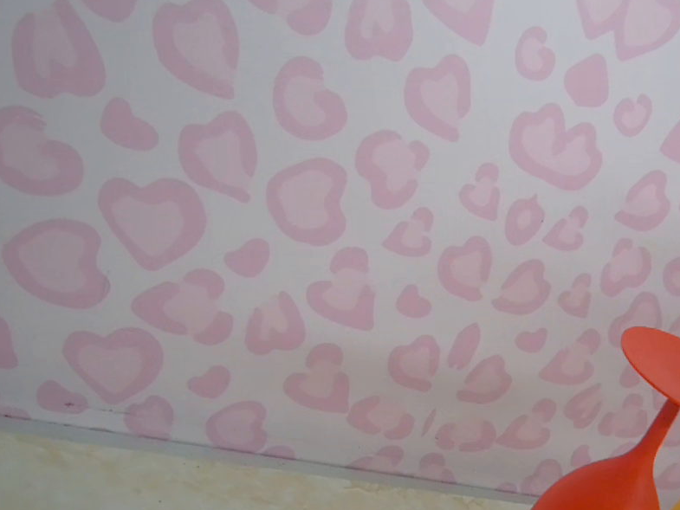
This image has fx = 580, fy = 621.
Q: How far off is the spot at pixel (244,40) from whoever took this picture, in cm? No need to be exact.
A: 49
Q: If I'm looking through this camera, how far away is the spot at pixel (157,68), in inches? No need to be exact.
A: 19
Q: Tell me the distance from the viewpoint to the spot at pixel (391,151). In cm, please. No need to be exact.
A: 52
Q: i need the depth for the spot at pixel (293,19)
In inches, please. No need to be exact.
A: 19
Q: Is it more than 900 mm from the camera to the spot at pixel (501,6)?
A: no
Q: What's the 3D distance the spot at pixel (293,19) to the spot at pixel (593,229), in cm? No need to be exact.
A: 33
